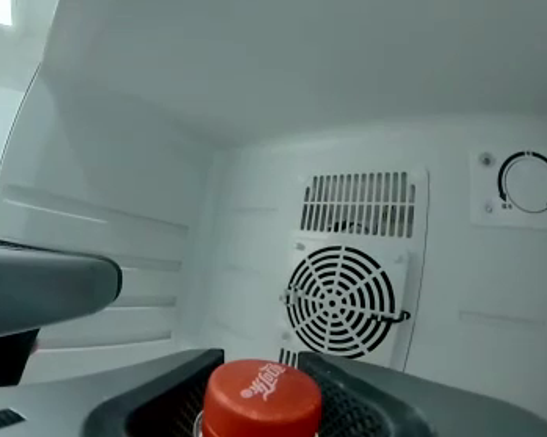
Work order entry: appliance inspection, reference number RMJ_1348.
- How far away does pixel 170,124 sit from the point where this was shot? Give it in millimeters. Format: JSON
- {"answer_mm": 213}
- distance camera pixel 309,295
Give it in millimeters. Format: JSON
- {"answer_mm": 171}
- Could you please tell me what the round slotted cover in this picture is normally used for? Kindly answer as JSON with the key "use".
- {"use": "letting air flow through while shielding the opening behind it"}
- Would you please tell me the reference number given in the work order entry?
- The reference number is RMJ_1348.
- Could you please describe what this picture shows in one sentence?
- A dark gripper holds an object with a red top and white lettering inside a white, fridge-like compartment.
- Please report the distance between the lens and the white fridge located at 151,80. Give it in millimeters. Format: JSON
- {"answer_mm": 153}
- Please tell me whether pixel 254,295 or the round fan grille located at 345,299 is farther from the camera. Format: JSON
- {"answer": "pixel 254,295"}
